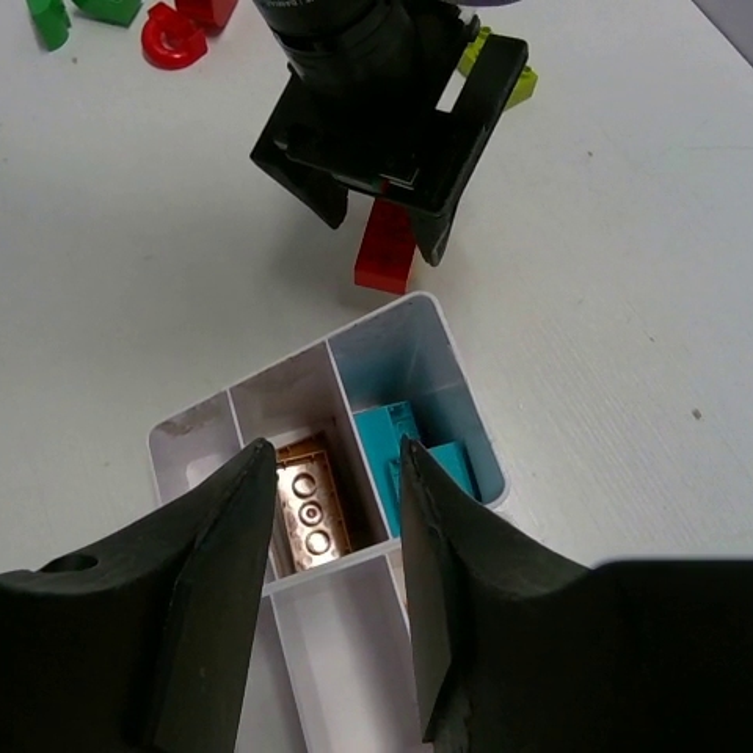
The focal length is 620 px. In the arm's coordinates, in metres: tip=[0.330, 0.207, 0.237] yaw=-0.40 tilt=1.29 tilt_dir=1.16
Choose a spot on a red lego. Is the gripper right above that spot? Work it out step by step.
Red lego: at (385, 258)
Spot straight below the gripper: (339, 558)
Gap right in the picture ~ 0.023 m
Gap up in the picture ~ 0.165 m
Picture right, in the arm's axes = (cos(yaw), sin(yaw)) = (cos(-0.40), sin(-0.40)) = (0.921, -0.389)
Picture up, in the arm's axes = (-sin(yaw), cos(yaw)) = (0.389, 0.921)
Move = gap right * picture right + gap up * picture up = 0.023 * (0.921, -0.389) + 0.165 * (0.389, 0.921) = (0.085, 0.143) m
Target = tip + move = (0.330, 0.207) + (0.085, 0.143) = (0.415, 0.350) m
Length of the move = sqrt(0.085**2 + 0.143**2) = 0.166 m
Lined up (within 0.02 m)? 0.166 >= 0.02, so no
